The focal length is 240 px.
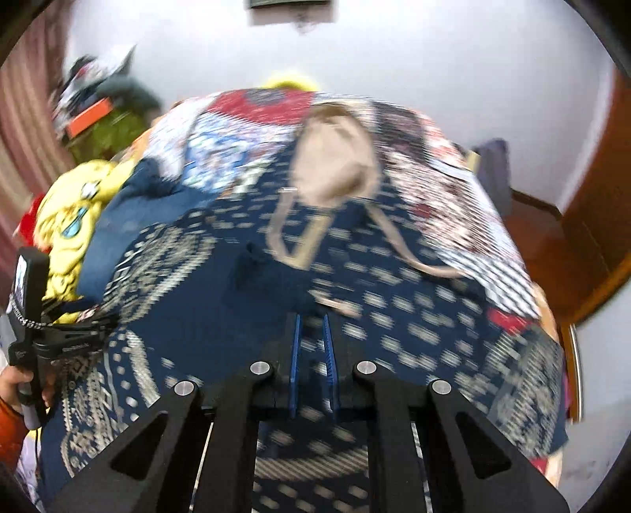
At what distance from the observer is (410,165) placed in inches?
16.07

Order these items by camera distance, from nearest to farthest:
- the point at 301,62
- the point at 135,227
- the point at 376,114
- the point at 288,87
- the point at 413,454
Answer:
the point at 413,454 < the point at 135,227 < the point at 376,114 < the point at 301,62 < the point at 288,87

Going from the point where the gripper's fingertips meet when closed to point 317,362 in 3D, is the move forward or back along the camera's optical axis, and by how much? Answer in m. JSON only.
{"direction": "forward", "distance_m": 0.043}

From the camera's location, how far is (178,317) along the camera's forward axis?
214 mm

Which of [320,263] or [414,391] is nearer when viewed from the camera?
[414,391]

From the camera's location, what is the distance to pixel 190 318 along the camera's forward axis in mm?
213

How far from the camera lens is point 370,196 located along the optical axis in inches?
10.39

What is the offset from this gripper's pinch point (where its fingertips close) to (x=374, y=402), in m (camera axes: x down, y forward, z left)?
(0.004, -0.070, -0.018)

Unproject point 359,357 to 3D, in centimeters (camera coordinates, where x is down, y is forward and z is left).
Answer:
(3.4, 8.0, -1.8)

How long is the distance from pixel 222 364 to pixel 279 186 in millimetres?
232

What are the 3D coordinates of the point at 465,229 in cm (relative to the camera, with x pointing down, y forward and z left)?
(-5.2, 33.4, -25.8)

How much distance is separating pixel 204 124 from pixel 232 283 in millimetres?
395

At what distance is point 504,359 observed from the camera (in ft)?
0.529

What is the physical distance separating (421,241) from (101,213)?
51.3cm

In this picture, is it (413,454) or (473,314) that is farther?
(473,314)

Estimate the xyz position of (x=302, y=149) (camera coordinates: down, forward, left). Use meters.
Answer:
(-0.178, 0.359, 0.008)

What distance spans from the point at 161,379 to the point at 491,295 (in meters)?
0.360

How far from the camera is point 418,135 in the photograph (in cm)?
46.7

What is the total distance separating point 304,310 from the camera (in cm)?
20.0

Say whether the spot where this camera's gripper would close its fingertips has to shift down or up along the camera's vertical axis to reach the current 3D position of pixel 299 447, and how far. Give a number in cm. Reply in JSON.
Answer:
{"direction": "down", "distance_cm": 10.2}

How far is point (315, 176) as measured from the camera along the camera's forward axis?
0.988ft

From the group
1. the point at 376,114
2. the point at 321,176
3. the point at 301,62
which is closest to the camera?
the point at 321,176

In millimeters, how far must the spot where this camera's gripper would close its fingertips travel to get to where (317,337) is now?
60

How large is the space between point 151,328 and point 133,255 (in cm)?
12.6

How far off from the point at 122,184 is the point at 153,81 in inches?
50.00

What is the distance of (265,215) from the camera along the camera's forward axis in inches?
11.03

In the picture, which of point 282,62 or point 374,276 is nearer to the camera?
point 374,276
